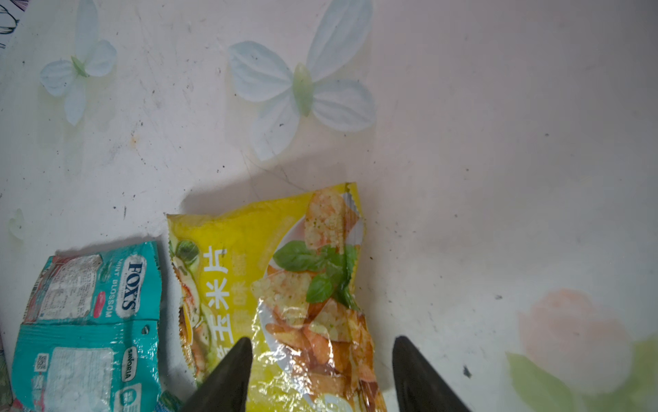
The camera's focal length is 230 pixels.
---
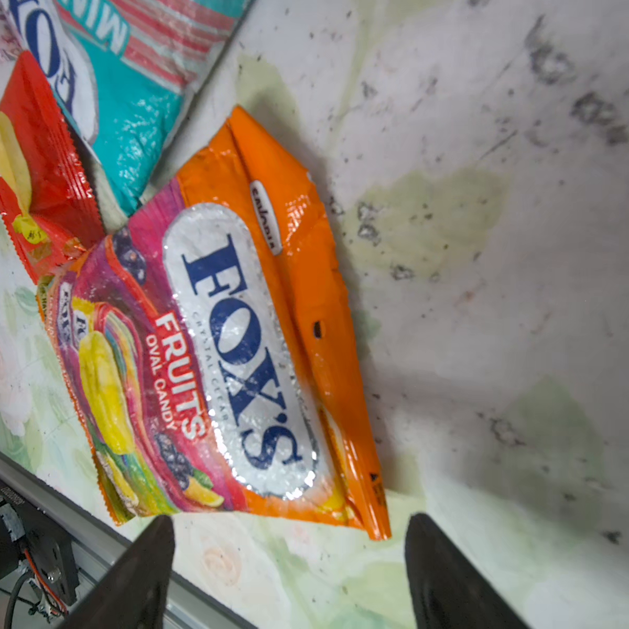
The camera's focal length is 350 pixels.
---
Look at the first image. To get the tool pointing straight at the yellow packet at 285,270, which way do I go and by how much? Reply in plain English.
Move the gripper 0.8 in to the left and 0.4 in up.
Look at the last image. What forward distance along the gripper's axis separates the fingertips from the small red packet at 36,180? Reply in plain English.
Roughly 4.3 in.
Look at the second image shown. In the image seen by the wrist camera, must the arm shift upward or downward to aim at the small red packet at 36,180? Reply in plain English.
Go up.
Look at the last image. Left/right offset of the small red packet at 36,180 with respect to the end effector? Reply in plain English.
My estimate is 4.7 in to the left.
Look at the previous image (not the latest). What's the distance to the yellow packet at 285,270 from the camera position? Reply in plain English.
Maybe 4.7 in.
